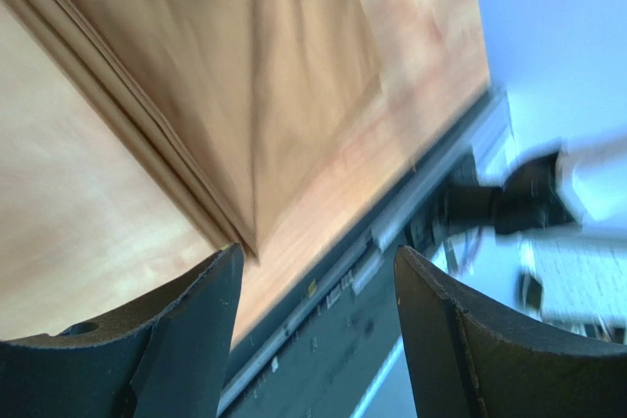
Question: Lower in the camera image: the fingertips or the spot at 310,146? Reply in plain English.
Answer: In the camera image, the fingertips appear lower than the spot at 310,146.

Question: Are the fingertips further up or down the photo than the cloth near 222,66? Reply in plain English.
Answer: The fingertips are further down in the photo.

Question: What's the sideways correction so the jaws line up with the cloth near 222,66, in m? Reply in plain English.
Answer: The side-to-side move that centers the gripper on the cloth near 222,66 is 0.065 meters left.

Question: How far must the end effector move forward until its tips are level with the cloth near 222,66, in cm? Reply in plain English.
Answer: Moving straight along its axis, the tool tip reaches the level of the cloth near 222,66 after 15.6 centimeters.

